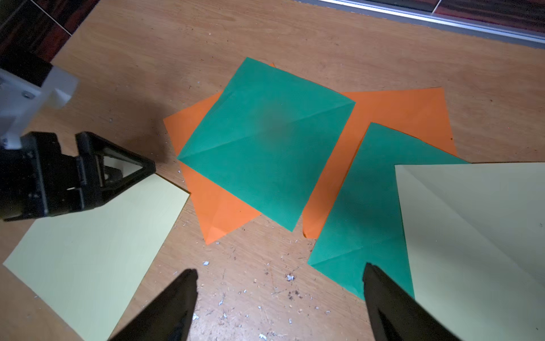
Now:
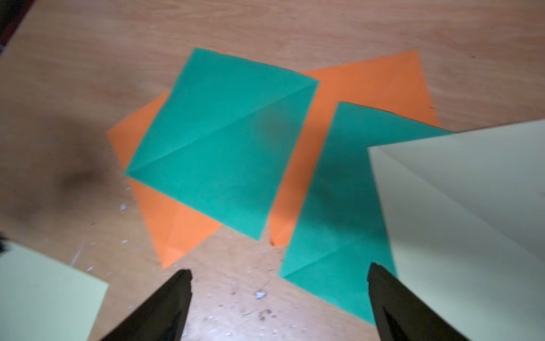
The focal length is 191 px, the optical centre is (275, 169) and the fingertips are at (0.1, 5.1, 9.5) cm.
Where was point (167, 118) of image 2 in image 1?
[218, 115]
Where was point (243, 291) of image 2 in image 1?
[275, 272]
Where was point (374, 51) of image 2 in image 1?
[406, 83]
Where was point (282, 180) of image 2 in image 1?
[317, 182]
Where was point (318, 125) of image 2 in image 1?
[352, 140]
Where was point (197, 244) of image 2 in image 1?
[237, 227]
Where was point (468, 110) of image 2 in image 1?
[483, 146]
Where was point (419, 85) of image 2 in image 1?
[443, 118]
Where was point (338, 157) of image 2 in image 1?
[367, 169]
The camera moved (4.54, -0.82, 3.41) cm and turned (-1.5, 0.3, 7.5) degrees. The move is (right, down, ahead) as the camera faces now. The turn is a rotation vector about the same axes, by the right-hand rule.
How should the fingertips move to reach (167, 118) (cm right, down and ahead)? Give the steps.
In image 1: (218, 115)
Lens distortion: small
Corrected for the turn = (218, 115) rotated by (1.5, -0.3, -7.5) degrees = (210, 118)
Shift in x = 210 - 167 = 43 px
Pixels from centre = 210 - 275 = -65 px
Depth = (focal length · move right - pixels from centre · move ahead) / shift = (191 · 4.54 - (-65) · 3.41) / 43 = (867.14 - (-221.65)) / 43 = 1088.79 / 43 = 25.3 cm
Right of the camera ≈ -14.3 cm
Down from the camera ≈ -6.3 cm
From the fingertips = (right, down, depth) - fingertips = (-14.3, -6.3, 25.3) - (0.1, 5.1, 9.5) = (-14.4, -11.4, 15.8) cm
Would closing now pinch that exact spot? no
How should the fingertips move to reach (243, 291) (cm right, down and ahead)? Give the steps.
In image 1: (275, 272)
Lens distortion: small
Corrected for the turn = (275, 272) rotated by (1.5, -0.3, -7.5) degrees = (287, 265)
Shift in x = 287 - 243 = 44 px
Pixels from centre = 287 - 275 = 12 px
Depth = (focal length · move right - pixels from centre · move ahead) / shift = (191 · 4.54 - 12 · 3.41) / 44 = (867.14 - 40.92) / 44 = 826.22 / 44 = 18.8 cm
Right of the camera ≈ -3.1 cm
Down from the camera ≈ 11.2 cm
From the fingertips = (right, down, depth) - fingertips = (-3.1, 11.2, 18.8) - (0.1, 5.1, 9.5) = (-3.2, 6.1, 9.3) cm
Would closing now pinch that exact spot? no
